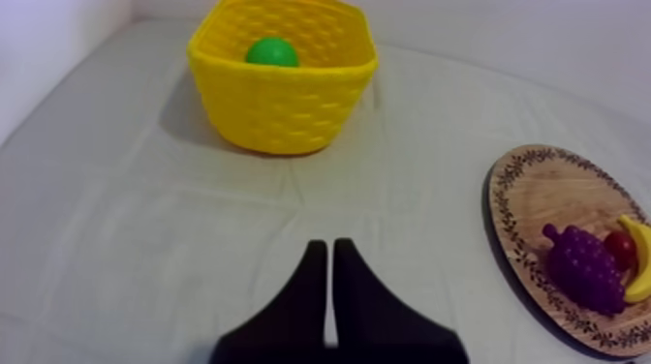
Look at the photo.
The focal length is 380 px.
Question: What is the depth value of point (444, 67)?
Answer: About 66.0 centimetres

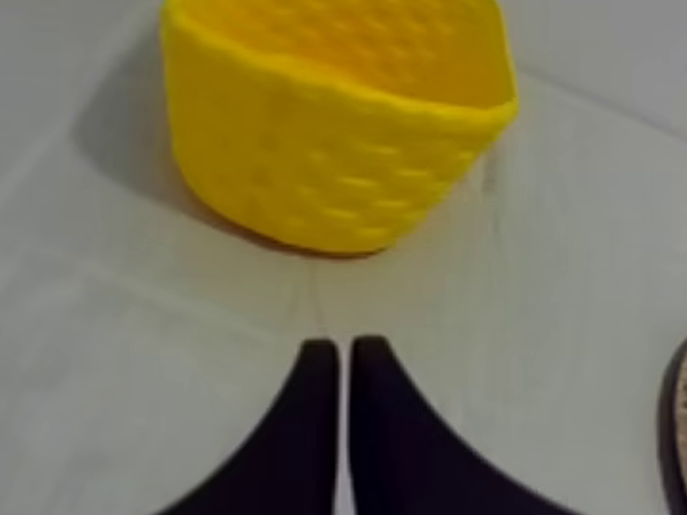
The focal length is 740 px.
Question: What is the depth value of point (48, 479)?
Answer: About 28.3 centimetres

